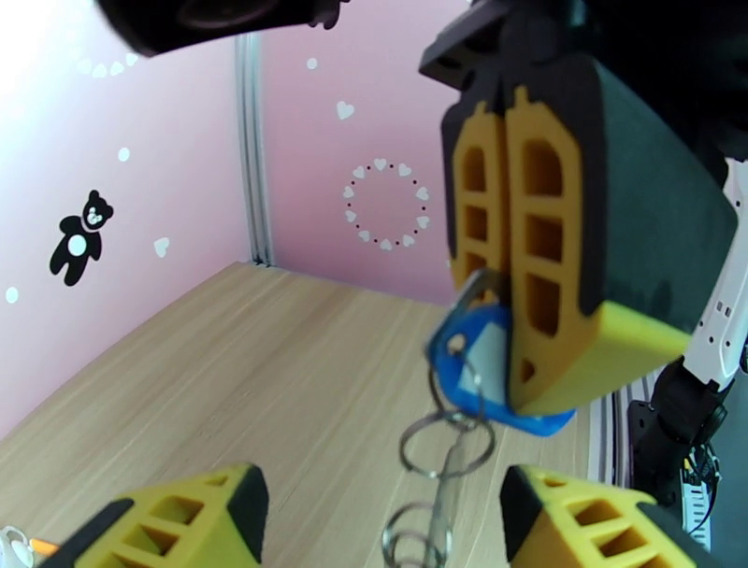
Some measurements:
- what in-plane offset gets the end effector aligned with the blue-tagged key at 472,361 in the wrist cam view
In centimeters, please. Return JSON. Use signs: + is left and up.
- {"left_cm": -1.5, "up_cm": 3.9}
